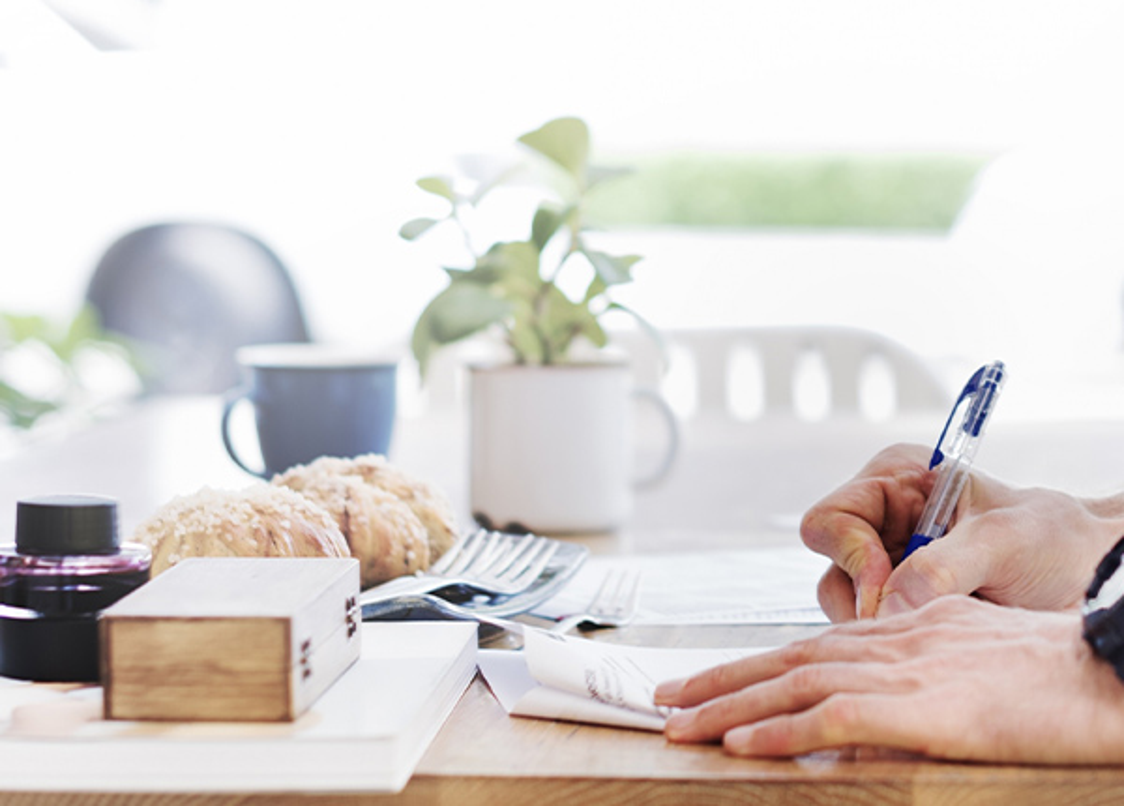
What distance is the blue ballpoint pen seen at [958, 454] from the camera at?
approx. 82.1 cm
width check, the ceramic mug seen at [557, 447] vs 4 cm: is it wider
yep
Can you measure the paper document seen at [710, 587] to the wooden box seen at [231, 640]?
approx. 38.4 cm
Need depth of the paper document seen at [710, 587] from the camera.
approx. 97.1 cm
